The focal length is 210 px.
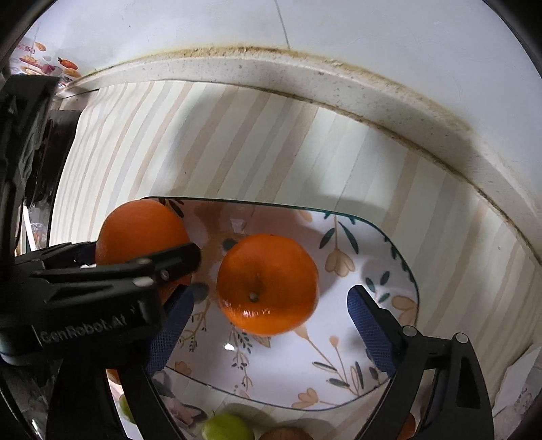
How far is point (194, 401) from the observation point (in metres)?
0.176

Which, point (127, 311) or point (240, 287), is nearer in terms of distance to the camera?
point (127, 311)

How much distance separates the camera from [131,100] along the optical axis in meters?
0.211

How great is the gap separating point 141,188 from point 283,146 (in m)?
0.155

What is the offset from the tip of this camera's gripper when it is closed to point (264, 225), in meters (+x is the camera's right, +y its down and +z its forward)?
(-0.004, -0.039, 0.010)

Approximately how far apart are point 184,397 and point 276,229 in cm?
23.7

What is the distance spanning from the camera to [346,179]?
146 mm

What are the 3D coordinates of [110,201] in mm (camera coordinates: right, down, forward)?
(-200, -36, 209)

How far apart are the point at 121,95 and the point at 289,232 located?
339mm

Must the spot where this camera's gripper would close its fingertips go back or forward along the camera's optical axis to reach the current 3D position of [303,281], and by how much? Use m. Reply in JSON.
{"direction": "back", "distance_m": 0.026}

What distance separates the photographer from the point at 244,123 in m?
0.166

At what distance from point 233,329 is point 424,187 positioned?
19.2 centimetres

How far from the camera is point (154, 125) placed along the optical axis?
0.194 m

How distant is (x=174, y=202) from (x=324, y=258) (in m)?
0.118

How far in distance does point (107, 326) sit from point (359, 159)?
0.579 feet

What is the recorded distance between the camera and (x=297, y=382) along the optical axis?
0.451 feet

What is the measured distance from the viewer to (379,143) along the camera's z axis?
13.8cm

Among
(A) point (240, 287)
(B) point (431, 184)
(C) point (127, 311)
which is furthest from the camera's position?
(B) point (431, 184)

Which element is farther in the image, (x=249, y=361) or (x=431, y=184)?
(x=249, y=361)

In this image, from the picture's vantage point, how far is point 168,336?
0.079 m

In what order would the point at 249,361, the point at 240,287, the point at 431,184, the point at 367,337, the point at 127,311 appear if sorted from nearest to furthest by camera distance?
the point at 127,311
the point at 367,337
the point at 240,287
the point at 431,184
the point at 249,361

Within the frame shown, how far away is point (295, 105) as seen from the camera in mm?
155

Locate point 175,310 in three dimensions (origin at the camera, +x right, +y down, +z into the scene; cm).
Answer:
(-4.5, 3.9, 9.0)

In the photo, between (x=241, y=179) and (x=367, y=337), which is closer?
(x=367, y=337)

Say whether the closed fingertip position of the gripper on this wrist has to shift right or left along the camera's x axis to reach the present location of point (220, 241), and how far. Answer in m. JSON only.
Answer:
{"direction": "left", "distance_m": 0.038}

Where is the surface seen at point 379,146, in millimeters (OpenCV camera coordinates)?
(87, -66, 139)

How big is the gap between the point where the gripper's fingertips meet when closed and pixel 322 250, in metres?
0.043
